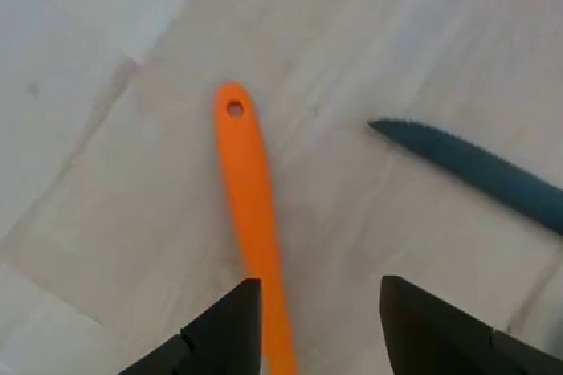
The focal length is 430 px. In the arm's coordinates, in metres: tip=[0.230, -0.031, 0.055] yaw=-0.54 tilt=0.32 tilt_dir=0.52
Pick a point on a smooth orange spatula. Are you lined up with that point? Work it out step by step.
Smooth orange spatula: at (253, 225)
Going straight down, the gripper lands at: (281, 255)
Offset right in the picture ~ -0.010 m
Offset up in the picture ~ 0.011 m
Picture right, in the arm's axes = (cos(yaw), sin(yaw)) = (cos(-0.54), sin(-0.54)) = (0.858, -0.514)
Picture up, in the arm's axes = (-sin(yaw), cos(yaw)) = (0.514, 0.858)
Move = offset right * picture right + offset up * picture up = -0.010 * (0.858, -0.514) + 0.011 * (0.514, 0.858) = (-0.003, 0.015) m
Goal = tip + move = (0.230, -0.031) + (-0.003, 0.015) = (0.227, -0.016) m
Distance to move = sqrt((-0.003)**2 + 0.015**2) = 0.015 m
Lined up (within 0.02 m)? 0.015 < 0.02, so yes
